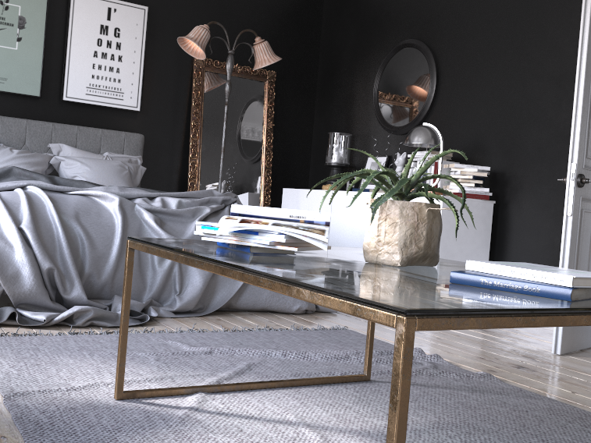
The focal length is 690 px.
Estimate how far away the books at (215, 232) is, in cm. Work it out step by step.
Edges: (195, 230), (285, 234)
True size: about 28.4 cm
Apparent size = sqrt((285 - 195)^2 + (234 - 230)^2) = 90 px
Distance = focal length * true size / apparent size = 690 * 28.4 / 90 = 217.7 cm
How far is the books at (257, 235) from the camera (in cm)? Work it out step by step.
Edges: (200, 229), (306, 242)
True size: about 32.9 cm
Apparent size = sqrt((306 - 200)^2 + (242 - 229)^2) = 107 px
Distance = focal length * true size / apparent size = 690 * 32.9 / 107 = 212.2 cm
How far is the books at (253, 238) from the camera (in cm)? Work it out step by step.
Edges: (204, 235), (317, 246)
True size: about 35.5 cm
Apparent size = sqrt((317 - 204)^2 + (246 - 235)^2) = 114 px
Distance = focal length * true size / apparent size = 690 * 35.5 / 114 = 214.9 cm
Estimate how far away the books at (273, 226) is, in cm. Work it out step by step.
Edges: (218, 222), (328, 233)
True size: about 33.6 cm
Apparent size = sqrt((328 - 218)^2 + (233 - 222)^2) = 111 px
Distance = focal length * true size / apparent size = 690 * 33.6 / 111 = 208.9 cm
